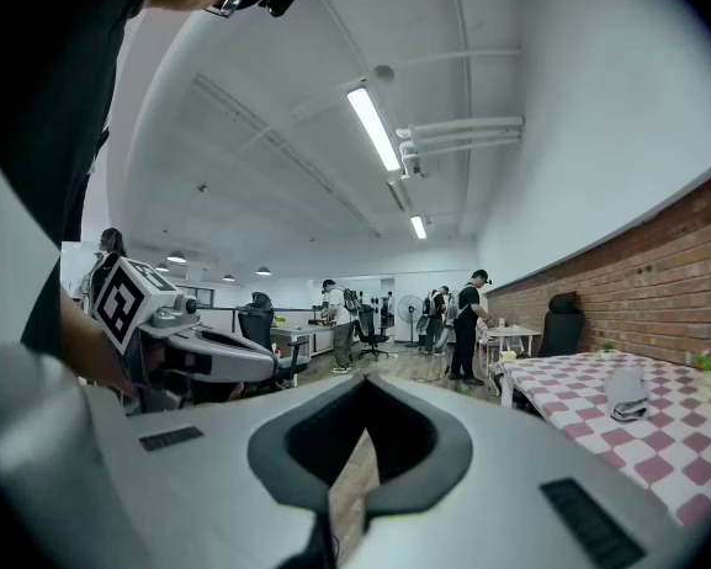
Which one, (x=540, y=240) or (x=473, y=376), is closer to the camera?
(x=540, y=240)

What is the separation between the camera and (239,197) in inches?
135.52

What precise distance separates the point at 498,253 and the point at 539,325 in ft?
5.32

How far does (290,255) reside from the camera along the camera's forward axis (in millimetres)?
5632

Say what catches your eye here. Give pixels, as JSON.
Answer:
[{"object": "towel", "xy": [629, 392]}]

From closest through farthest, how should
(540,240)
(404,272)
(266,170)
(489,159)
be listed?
(540,240) < (489,159) < (266,170) < (404,272)

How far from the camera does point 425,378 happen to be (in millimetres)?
2481

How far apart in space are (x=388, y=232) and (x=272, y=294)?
3.96 meters

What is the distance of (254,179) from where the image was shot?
2949 mm

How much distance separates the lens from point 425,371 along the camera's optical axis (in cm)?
281.6

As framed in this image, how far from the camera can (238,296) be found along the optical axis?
17.498 ft

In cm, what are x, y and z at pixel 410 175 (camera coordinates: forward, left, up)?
(221.1, -72.7, 147.3)

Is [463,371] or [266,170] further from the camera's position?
[266,170]

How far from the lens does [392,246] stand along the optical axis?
5324 millimetres

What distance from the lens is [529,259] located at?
159.5cm

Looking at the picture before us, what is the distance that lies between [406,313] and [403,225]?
2475 mm

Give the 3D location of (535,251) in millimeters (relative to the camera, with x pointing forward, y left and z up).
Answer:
(1438, -1886, 349)

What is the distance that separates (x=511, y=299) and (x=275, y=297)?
5765mm
